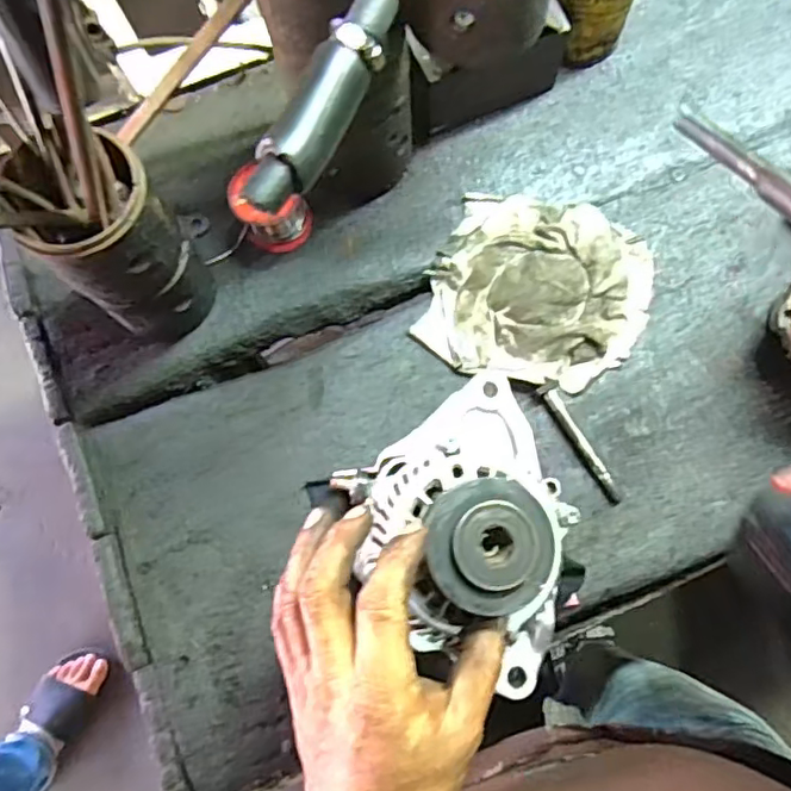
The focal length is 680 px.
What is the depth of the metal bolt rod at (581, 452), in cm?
51.9
